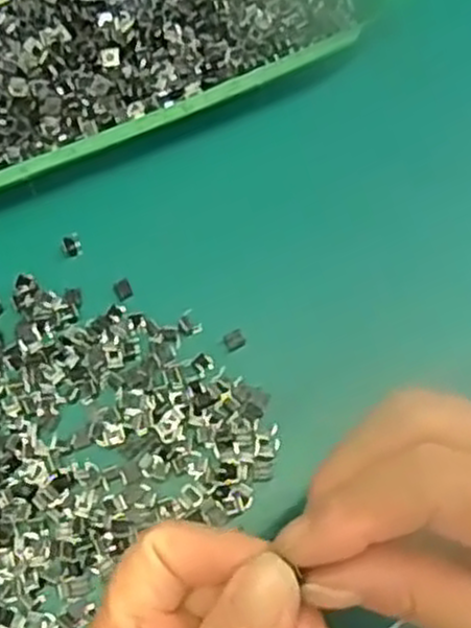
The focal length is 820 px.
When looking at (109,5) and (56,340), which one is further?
(109,5)

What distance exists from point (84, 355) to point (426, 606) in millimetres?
152

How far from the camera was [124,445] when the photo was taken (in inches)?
11.39

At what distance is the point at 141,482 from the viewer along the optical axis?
0.285m

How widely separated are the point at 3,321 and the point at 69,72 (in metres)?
0.100

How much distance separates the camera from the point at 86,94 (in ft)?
1.067

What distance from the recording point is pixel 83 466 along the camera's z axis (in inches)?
11.25

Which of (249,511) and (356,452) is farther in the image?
(249,511)

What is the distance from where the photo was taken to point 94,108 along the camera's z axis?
324 millimetres

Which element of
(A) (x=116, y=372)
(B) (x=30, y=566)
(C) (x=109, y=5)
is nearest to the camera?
(B) (x=30, y=566)

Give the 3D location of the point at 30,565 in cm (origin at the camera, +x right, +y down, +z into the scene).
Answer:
(-7.0, 8.6, 27.2)

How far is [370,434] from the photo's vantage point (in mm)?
208

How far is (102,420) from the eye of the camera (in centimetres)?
29.2

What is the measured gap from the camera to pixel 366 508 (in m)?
0.198

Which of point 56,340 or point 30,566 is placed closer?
point 30,566

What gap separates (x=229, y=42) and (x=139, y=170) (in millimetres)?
65

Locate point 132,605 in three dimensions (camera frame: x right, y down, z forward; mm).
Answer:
(-28, 80, 216)

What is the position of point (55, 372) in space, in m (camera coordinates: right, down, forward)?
(-0.066, 0.022, 0.298)

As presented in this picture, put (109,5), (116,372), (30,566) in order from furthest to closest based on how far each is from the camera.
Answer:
(109,5) > (116,372) > (30,566)

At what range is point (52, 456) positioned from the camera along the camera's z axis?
0.940 feet

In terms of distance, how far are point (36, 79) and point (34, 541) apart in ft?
0.571

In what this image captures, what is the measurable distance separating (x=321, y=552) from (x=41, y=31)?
23.1 centimetres

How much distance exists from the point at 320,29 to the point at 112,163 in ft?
0.339
